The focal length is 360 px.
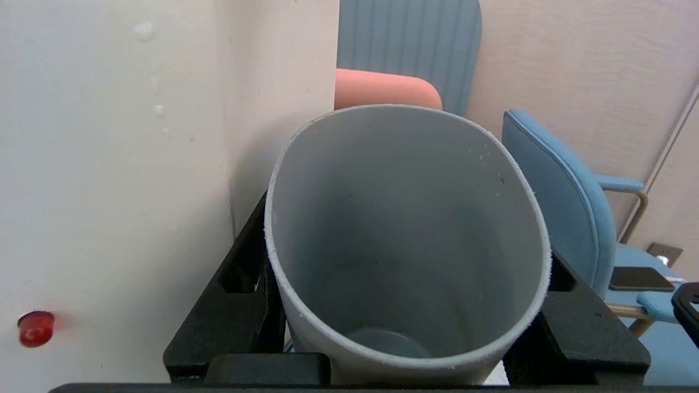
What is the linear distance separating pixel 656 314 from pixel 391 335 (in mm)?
637

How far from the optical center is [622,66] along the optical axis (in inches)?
46.77

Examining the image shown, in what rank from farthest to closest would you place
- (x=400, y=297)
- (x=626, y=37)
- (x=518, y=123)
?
(x=626, y=37) → (x=518, y=123) → (x=400, y=297)

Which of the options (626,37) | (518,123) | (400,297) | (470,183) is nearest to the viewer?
(470,183)

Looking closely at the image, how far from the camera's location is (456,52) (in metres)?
1.367

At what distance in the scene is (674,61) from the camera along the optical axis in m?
1.135

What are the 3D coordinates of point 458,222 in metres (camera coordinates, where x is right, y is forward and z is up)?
(0.040, 0.131, -0.008)

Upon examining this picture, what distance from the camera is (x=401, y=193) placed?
141mm

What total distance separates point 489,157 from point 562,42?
1.419 m

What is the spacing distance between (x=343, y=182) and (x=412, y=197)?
0.092ft

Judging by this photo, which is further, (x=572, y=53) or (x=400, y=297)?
(x=572, y=53)

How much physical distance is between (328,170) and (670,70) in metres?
1.507

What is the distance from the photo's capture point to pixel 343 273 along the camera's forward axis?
0.164 m

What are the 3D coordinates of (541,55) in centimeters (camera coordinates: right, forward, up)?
(67.9, 127.1, 52.0)

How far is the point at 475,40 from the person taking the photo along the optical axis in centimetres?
133.5

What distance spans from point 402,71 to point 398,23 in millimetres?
175

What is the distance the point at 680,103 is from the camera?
1164 millimetres

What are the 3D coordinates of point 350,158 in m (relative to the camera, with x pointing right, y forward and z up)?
(0.000, 0.132, 0.016)

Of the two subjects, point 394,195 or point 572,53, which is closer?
point 394,195

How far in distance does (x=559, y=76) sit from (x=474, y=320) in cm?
143.0

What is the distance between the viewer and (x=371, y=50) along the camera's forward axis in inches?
56.36

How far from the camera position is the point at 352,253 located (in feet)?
0.522

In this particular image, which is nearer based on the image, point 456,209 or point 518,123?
point 456,209
